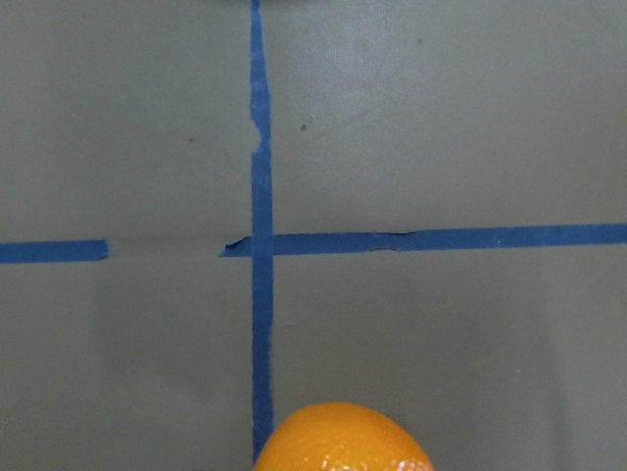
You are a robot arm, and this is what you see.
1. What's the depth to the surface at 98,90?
8.8 in
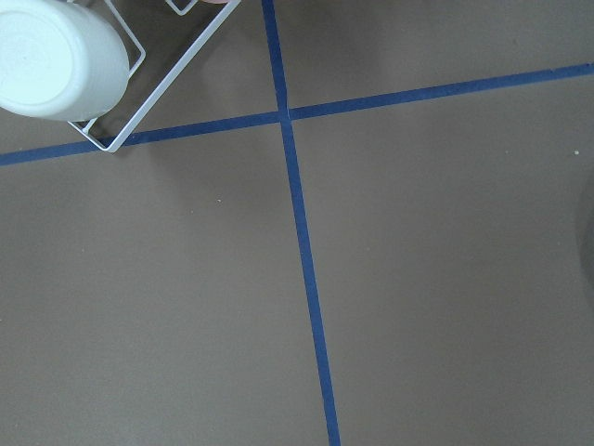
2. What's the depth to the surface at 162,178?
14.6 in
